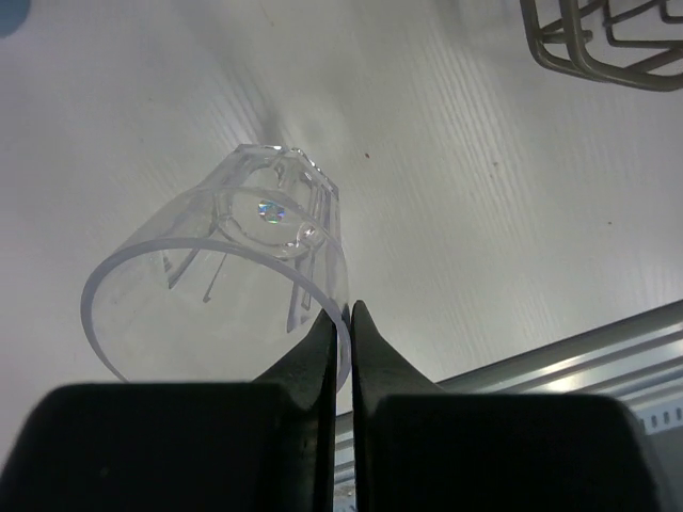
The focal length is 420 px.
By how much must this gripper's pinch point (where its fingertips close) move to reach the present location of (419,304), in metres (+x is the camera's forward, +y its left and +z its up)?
(0.172, -0.057, -0.017)

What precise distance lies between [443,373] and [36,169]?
334 millimetres

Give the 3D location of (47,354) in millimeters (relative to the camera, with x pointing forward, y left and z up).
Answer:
(339, 246, -80)

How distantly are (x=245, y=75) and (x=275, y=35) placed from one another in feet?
0.091

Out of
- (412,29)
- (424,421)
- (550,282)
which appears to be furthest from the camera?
(550,282)

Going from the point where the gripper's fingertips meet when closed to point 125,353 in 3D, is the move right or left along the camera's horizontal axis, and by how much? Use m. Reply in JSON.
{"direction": "left", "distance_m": 0.076}

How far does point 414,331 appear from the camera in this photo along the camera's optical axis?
33.3 cm

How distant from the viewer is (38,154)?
261 millimetres

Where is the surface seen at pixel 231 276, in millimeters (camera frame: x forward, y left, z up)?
(188, 53, -9)

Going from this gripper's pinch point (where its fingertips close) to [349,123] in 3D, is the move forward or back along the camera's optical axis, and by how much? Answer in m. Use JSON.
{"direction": "forward", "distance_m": 0.107}

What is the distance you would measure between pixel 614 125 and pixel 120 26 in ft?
0.976

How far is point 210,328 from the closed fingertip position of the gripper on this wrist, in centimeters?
6.3

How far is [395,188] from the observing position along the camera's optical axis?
276 mm

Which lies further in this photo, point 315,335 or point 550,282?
point 550,282

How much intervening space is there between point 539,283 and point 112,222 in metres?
0.310

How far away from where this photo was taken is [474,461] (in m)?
0.031

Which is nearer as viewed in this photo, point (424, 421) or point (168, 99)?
point (424, 421)

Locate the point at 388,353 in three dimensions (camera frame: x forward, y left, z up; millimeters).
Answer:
(97, -10, -22)

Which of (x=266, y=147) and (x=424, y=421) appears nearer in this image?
(x=424, y=421)

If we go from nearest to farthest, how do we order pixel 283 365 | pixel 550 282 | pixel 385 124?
pixel 283 365, pixel 385 124, pixel 550 282

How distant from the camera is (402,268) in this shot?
0.306m

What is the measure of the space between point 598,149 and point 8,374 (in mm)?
485

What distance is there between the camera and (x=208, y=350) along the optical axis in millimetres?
171

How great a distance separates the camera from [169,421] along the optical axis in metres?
0.033

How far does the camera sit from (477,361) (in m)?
0.350

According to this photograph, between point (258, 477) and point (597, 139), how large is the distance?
0.978 feet

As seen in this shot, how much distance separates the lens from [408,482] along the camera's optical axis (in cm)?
3.0
